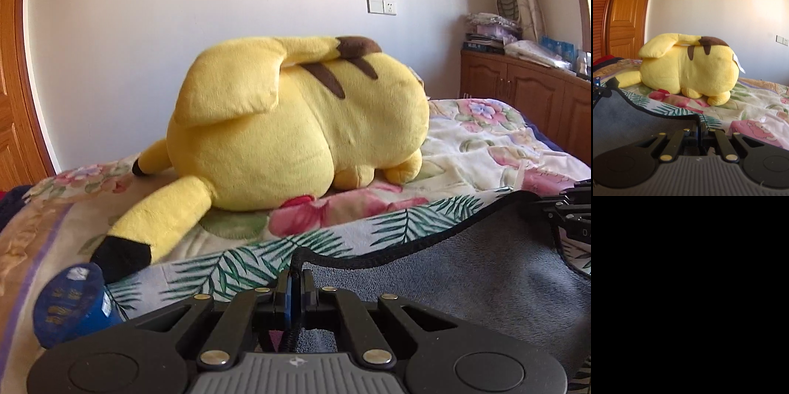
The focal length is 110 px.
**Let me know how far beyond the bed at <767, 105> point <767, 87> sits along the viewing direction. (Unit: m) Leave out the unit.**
0.112

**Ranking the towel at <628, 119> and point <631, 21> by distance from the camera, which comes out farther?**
point <631, 21>

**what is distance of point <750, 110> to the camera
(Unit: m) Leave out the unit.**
0.328

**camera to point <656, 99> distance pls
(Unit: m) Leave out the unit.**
0.355

